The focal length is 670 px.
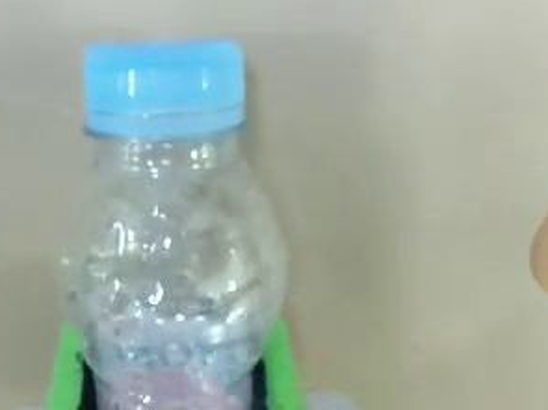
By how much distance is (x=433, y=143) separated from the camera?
16.3 centimetres

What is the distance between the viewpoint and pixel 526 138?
16.3cm

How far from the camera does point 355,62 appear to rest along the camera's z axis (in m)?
0.156

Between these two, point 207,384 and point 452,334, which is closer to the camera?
point 207,384

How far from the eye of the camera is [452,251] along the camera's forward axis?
0.562 ft

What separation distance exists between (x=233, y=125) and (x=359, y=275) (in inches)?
2.51

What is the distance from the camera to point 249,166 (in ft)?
0.534

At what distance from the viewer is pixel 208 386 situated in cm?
11.9

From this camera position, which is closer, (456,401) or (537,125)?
(537,125)

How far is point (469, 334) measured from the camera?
0.587 feet

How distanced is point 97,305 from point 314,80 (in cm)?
7.4

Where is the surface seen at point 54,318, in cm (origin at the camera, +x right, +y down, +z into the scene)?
(-5.8, 3.1, 17.3)

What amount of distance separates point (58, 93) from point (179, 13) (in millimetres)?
35

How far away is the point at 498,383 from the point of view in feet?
0.603

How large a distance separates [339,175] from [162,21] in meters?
0.055

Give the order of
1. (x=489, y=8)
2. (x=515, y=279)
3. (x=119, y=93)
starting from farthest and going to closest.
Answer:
1. (x=515, y=279)
2. (x=489, y=8)
3. (x=119, y=93)

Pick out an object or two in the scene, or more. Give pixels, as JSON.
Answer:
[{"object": "clear bottle", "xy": [162, 245]}]

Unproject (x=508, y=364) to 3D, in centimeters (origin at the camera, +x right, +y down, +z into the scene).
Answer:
(6.7, 4.4, 18.2)
